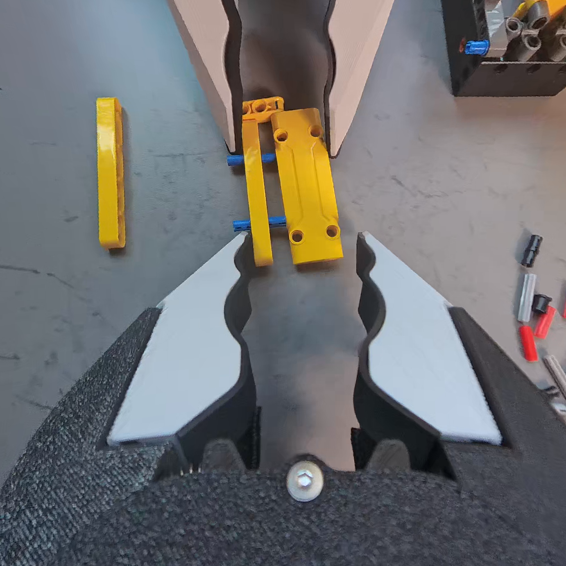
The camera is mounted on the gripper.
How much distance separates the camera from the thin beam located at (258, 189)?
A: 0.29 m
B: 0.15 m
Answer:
B
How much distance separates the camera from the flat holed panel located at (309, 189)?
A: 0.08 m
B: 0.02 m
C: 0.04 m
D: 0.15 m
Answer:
D
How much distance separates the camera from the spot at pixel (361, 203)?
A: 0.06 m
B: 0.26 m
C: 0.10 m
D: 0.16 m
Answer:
D
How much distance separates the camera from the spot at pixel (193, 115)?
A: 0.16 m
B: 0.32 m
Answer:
A
